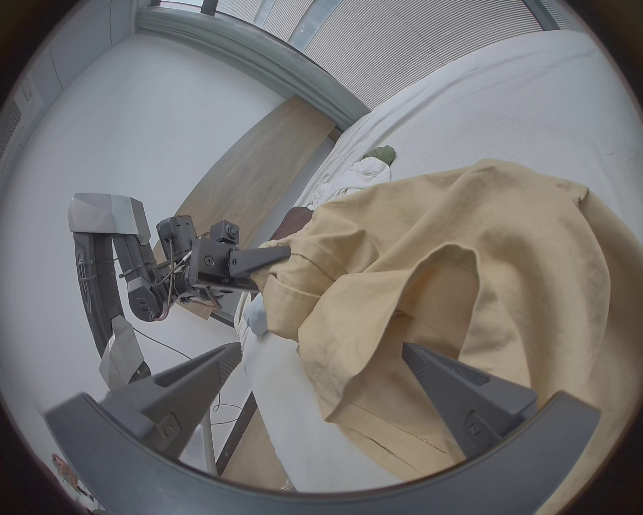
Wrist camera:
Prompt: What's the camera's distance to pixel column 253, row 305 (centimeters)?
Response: 36.7 cm

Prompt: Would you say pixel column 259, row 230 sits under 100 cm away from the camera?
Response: yes

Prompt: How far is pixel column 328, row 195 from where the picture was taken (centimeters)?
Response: 37.5 cm

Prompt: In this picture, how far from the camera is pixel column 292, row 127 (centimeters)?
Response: 94.4 cm

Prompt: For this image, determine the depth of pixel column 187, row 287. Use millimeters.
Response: 195 mm

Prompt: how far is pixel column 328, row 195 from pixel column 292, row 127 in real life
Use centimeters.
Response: 91.8 cm

